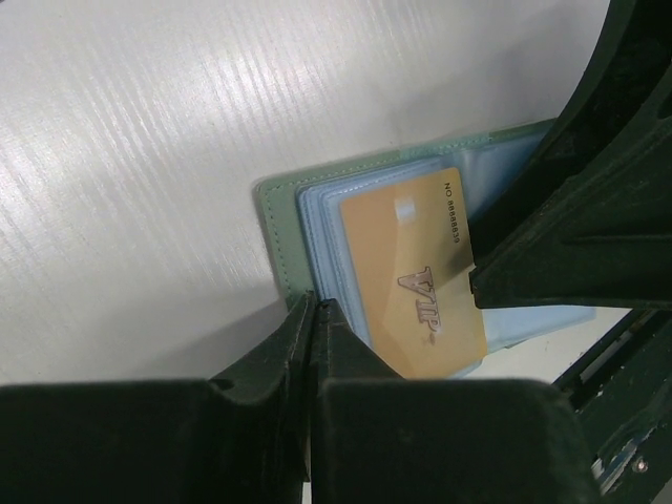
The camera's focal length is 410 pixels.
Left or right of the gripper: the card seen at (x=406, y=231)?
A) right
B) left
A
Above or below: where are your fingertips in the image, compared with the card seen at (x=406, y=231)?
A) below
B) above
A
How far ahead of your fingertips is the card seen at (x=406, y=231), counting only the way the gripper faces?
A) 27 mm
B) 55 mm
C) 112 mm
A
